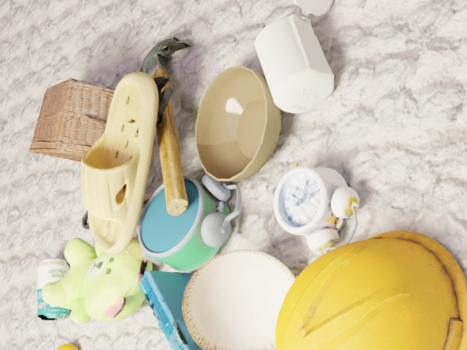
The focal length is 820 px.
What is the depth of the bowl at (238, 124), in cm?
108.6
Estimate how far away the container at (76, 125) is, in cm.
130.7
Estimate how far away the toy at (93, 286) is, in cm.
126.0
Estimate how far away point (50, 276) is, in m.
1.384
